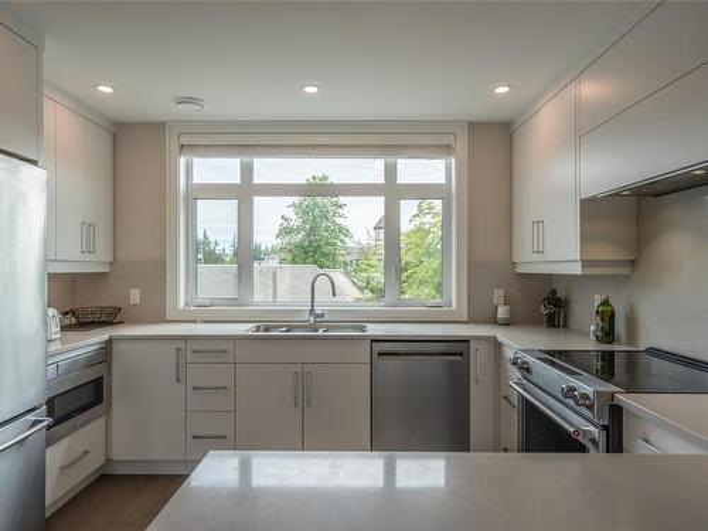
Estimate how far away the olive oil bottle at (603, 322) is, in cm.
249.2
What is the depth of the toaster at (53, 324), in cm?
254.7
